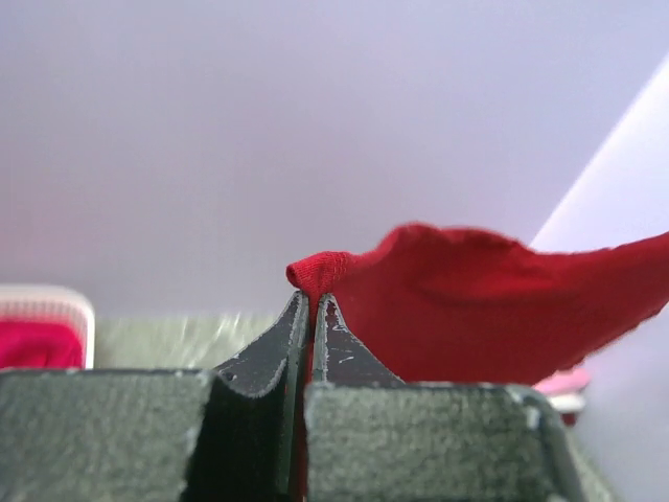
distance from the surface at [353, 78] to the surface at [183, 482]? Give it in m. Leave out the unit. 0.637
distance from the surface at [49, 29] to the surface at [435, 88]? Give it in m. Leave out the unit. 0.525
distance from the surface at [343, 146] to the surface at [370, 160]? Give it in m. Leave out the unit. 0.061
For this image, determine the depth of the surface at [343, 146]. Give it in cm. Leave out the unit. 67.5
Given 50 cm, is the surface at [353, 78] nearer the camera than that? No
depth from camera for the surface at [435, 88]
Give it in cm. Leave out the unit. 65.8
